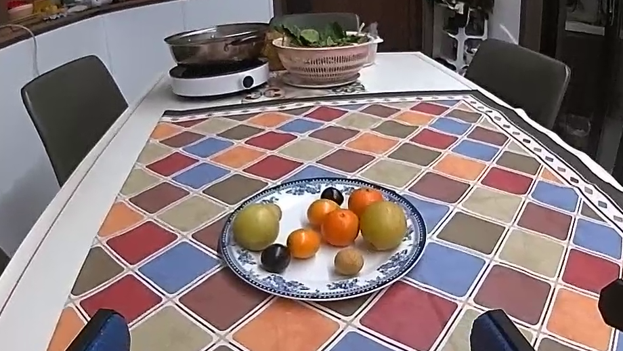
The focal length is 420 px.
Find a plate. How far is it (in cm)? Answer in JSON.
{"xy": [306, 280], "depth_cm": 38.8}
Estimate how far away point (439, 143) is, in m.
0.658
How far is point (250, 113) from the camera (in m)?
0.833
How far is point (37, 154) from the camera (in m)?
1.224
